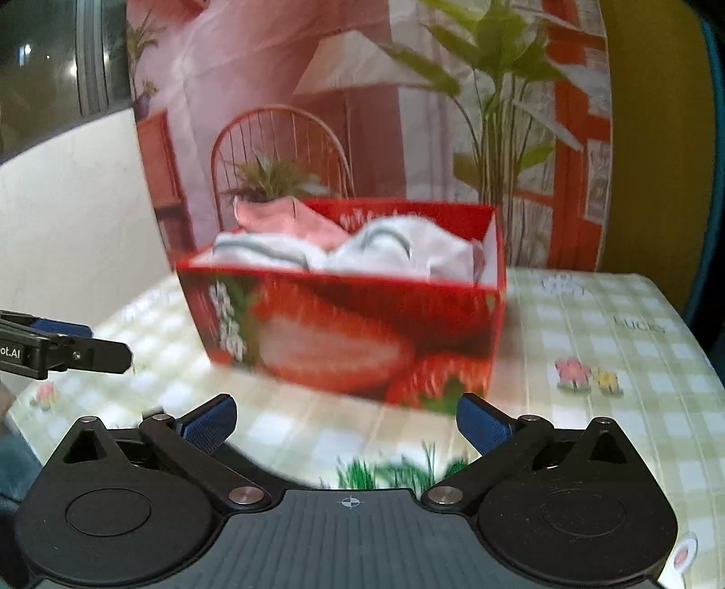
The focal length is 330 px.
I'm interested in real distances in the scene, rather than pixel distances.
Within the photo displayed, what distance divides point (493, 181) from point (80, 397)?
75.1 centimetres

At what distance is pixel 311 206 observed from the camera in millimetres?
481

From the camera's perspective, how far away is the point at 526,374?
1.018 feet

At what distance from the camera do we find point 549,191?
497 mm

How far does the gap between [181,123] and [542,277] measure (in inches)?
37.93

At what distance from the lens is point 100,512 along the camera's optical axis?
0.041 meters

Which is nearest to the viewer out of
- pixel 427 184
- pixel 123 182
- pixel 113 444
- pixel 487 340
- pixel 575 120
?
pixel 113 444

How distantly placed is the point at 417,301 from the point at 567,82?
0.525 meters

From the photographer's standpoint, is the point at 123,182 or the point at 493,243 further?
the point at 123,182

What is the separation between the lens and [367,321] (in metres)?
0.261

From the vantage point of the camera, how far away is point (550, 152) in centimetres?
46.0

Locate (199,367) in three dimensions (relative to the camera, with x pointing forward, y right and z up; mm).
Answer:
(389, -181, -64)

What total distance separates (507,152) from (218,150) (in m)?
0.690

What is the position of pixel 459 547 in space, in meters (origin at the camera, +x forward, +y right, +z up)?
(0.042, 0.018, -0.037)

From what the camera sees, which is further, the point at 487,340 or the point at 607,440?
the point at 487,340

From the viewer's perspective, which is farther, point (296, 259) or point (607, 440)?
point (296, 259)

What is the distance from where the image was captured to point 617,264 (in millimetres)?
492

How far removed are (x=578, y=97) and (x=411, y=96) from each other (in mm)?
310

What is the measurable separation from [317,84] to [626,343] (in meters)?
0.704

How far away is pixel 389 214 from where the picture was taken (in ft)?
1.445

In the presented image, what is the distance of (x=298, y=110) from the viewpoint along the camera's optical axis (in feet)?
2.051

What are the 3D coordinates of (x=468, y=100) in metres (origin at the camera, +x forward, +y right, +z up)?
(0.480, 0.218, 0.379)

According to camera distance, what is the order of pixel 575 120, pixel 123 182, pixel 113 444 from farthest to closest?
pixel 123 182 → pixel 575 120 → pixel 113 444
